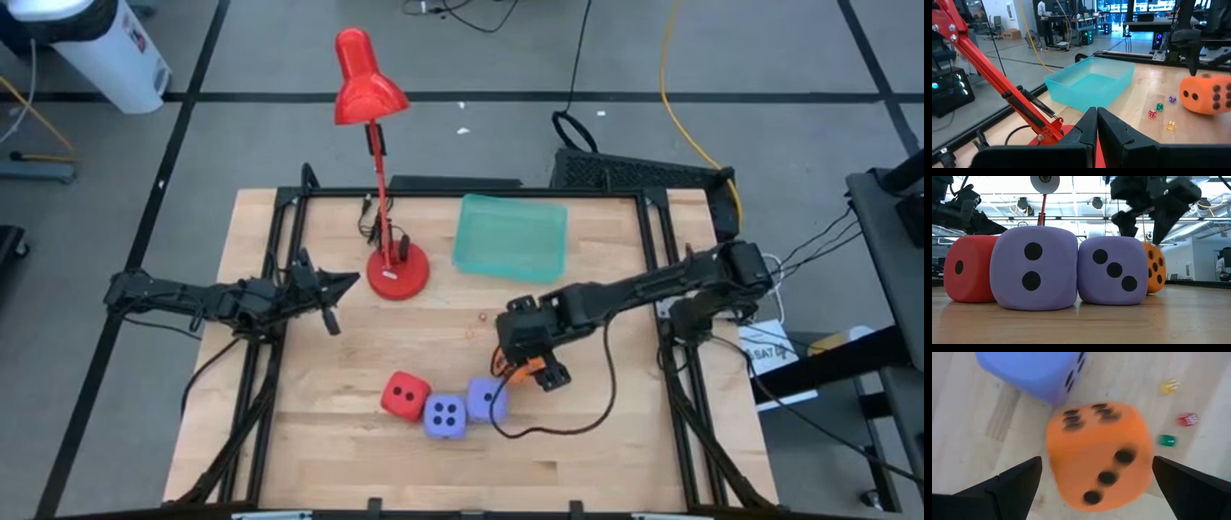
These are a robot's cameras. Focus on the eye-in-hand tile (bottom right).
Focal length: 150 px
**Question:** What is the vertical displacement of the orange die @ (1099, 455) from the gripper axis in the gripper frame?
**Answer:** up 0.3 centimetres

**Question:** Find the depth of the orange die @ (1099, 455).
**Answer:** 11.1 centimetres

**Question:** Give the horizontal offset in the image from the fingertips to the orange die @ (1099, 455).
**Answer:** right 0.2 centimetres

